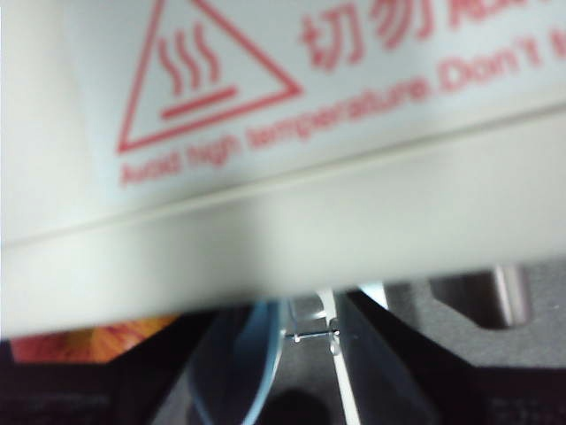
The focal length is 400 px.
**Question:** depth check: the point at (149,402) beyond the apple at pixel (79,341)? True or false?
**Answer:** False.

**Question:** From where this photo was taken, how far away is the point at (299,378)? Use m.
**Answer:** 0.260 m.

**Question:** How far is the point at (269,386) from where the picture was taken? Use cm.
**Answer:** 11.6 cm.

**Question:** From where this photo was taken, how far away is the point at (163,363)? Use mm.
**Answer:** 78 mm.

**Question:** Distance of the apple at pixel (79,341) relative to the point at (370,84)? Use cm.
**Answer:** 12.2 cm.

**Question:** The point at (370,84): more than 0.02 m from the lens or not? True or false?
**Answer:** True.

